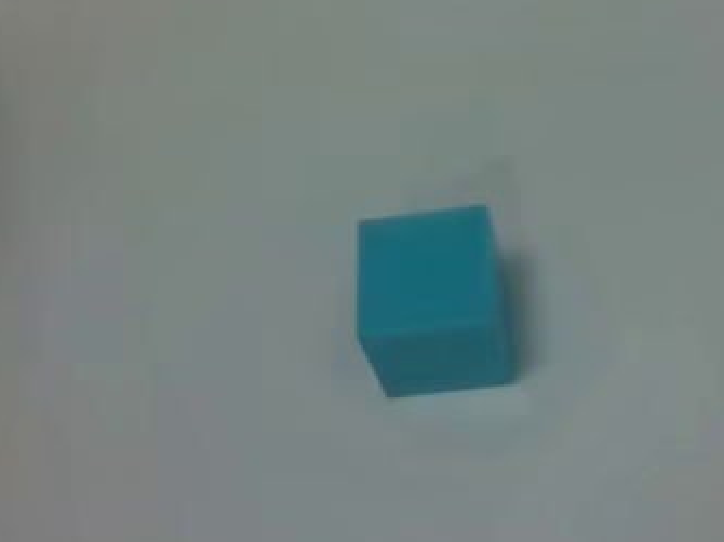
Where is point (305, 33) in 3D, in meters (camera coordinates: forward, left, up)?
(0.499, 0.022, 0.091)

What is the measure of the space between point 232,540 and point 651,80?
0.207m

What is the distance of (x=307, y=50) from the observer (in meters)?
0.494

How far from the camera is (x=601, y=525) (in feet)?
1.216

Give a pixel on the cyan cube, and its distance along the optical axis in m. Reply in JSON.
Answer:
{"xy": [435, 299], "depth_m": 0.373}

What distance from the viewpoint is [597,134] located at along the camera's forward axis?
1.451 ft

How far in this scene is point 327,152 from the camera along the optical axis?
0.465 m

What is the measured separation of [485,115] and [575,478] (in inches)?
5.49

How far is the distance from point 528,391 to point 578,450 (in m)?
0.024

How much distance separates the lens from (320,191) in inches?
17.96

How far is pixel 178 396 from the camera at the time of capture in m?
0.422

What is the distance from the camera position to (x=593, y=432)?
385mm

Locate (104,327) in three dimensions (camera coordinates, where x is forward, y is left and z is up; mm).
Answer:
(442, 85, -18)

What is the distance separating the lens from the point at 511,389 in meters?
0.398

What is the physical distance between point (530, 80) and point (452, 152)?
0.040 metres
